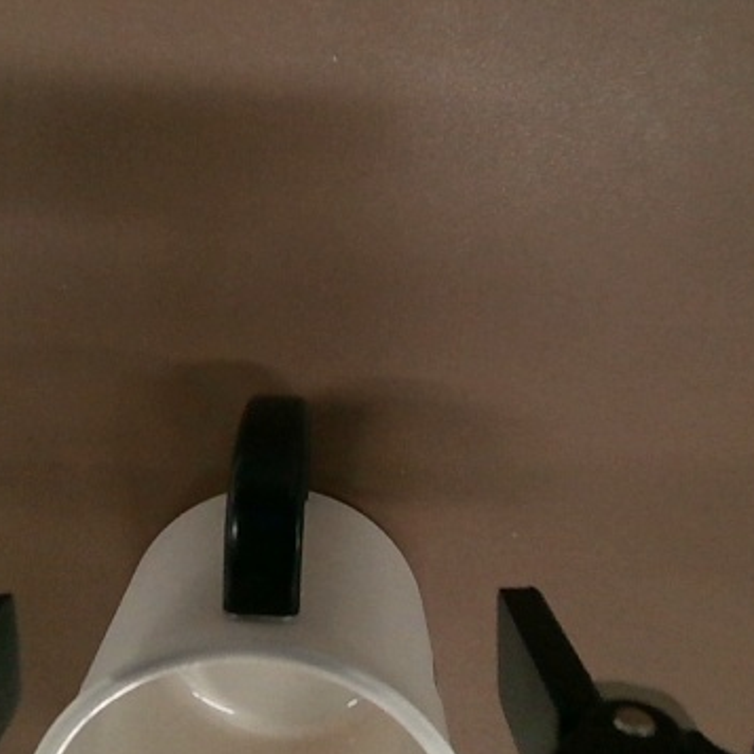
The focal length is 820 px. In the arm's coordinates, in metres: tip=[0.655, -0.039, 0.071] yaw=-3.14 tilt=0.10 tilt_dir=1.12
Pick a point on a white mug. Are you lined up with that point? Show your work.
White mug: at (208, 708)
Spot straight below the gripper: (263, 580)
Error right in the picture ≈ -0.026 m
Error up in the picture ≈ -0.086 m
Picture right, in the arm's axes = (cos(yaw), sin(yaw)) = (cos(-3.14), sin(-3.14)) = (-1.000, -0.002)
Picture up, in the arm's axes = (-sin(yaw), cos(yaw)) = (0.002, -1.000)
Move = error right * picture right + error up * picture up = -0.026 * (-1.000, -0.002) + (-0.086) * (0.002, -1.000) = (0.026, 0.086) m
Target = tip + move = (0.655, -0.039) + (0.026, 0.086) = (0.681, 0.047) m
Distance to move = sqrt(0.026^2 + 0.086^2) = 0.090 m
Lined up (within 0.02 m)? 0.090 >= 0.02, so no
